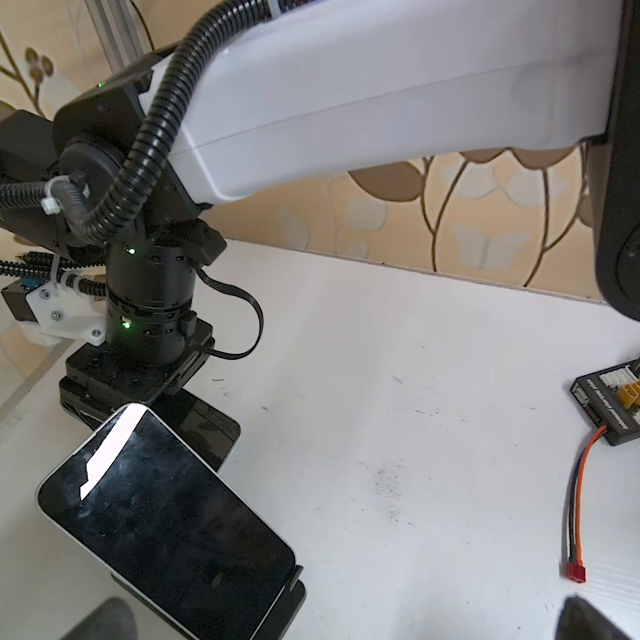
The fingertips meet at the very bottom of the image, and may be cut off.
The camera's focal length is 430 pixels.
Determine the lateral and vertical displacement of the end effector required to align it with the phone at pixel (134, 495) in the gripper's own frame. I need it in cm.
11.9 left; 7.4 down

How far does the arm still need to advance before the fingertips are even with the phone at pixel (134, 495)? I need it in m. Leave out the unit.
0.121

